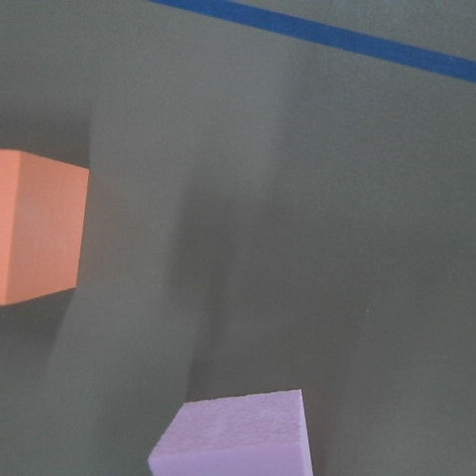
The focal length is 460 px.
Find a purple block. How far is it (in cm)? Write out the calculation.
Pixel: (253, 435)
Edges: (165, 432), (306, 432)
Size in the image = 306 - 165 = 141 px
Physical size ~ 5.8 cm
Depth = focal length * physical size / size in the image = 460 * 5.8 / 141 = 18.9 cm
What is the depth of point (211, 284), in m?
0.237
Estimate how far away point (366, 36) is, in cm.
22.9
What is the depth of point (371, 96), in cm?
22.9
